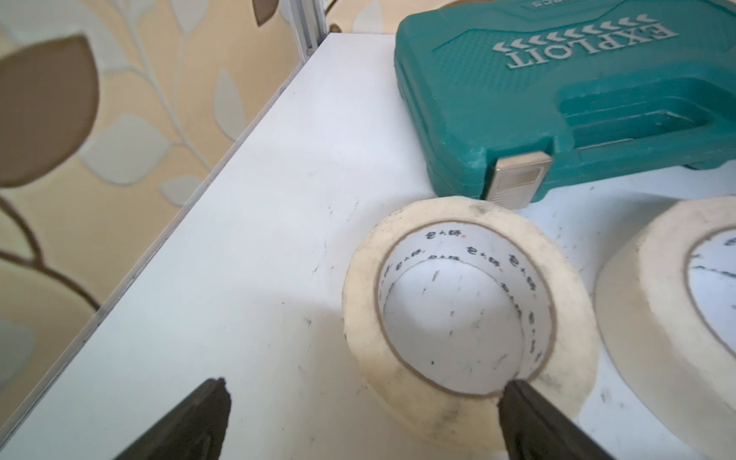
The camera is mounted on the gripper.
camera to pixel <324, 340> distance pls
0.165m
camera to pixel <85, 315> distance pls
0.230m
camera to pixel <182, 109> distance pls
0.277m
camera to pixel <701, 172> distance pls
0.199m
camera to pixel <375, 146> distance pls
0.254m
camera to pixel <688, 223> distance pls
0.142m
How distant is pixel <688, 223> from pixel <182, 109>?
0.379m
